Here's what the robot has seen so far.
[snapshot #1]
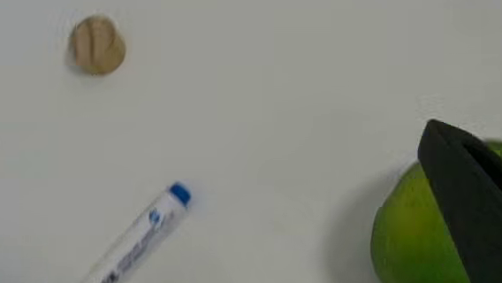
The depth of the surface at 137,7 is 37.7cm.
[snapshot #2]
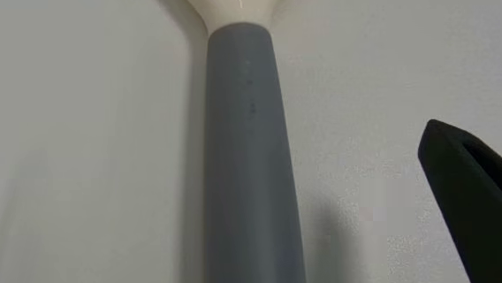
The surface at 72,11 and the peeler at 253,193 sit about 8.4cm from each other.
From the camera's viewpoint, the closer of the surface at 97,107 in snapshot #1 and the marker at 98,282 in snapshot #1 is the marker at 98,282 in snapshot #1.
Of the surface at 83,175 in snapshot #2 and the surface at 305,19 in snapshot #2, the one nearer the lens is the surface at 83,175 in snapshot #2.
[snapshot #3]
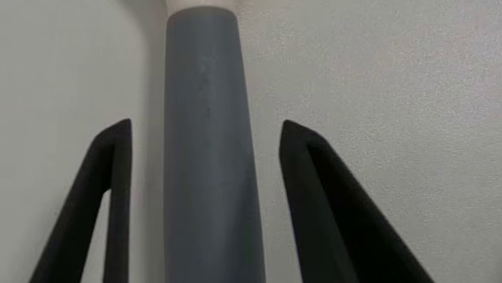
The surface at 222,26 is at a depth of 13.5cm.
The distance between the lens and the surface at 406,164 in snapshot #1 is 31.5cm.
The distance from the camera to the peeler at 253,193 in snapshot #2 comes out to 13.6cm.
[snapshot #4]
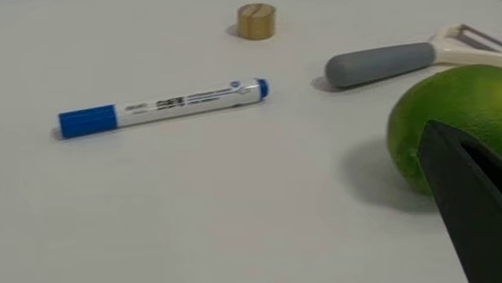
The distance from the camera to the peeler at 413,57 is 42.9cm.
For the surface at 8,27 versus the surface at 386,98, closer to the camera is the surface at 386,98.
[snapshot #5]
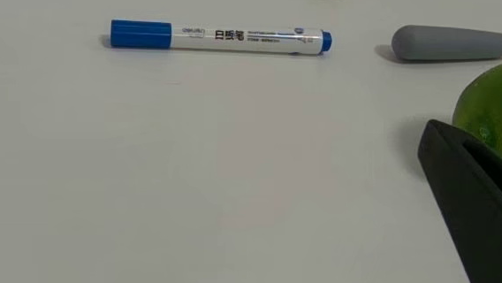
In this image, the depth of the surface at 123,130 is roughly 29.3cm.
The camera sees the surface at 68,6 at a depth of 39.1cm.
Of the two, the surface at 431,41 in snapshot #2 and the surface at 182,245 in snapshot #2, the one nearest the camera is the surface at 182,245 in snapshot #2.
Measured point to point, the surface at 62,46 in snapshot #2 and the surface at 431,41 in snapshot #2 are 11.2cm apart.
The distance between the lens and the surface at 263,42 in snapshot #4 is 49.0cm.
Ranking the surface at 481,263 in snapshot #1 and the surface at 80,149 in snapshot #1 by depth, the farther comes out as the surface at 80,149 in snapshot #1.
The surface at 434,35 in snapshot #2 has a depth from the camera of 18.4cm.
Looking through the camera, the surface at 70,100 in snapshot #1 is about 36.1cm away.
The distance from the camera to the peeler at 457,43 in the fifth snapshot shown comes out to 40.4cm.
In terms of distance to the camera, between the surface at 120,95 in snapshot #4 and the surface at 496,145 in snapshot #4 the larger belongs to the surface at 120,95 in snapshot #4.
